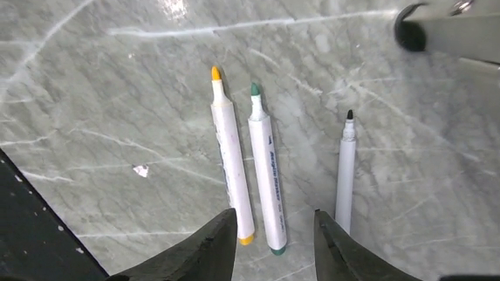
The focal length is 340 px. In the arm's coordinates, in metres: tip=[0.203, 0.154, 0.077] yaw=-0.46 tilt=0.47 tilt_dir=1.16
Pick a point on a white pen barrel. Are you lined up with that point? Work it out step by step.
White pen barrel: at (260, 128)
Going straight down, the gripper lands at: (280, 162)
Gap right in the picture ≈ -0.011 m
Gap up in the picture ≈ 0.022 m
Picture right, in the arm's axes = (cos(yaw), sin(yaw)) = (cos(-0.46), sin(-0.46)) = (0.896, -0.444)
Picture up, in the arm's axes = (-sin(yaw), cos(yaw)) = (0.444, 0.896)
Move = gap right × picture right + gap up × picture up = -0.011 × (0.896, -0.444) + 0.022 × (0.444, 0.896) = (0.000, 0.025) m
Target = tip + move = (0.203, 0.154) + (0.000, 0.025) = (0.203, 0.179) m
Length of the move = √(0.000² + 0.025²) = 0.025 m
Lined up (within 0.02 m)? 0.025 ≥ 0.02, so no
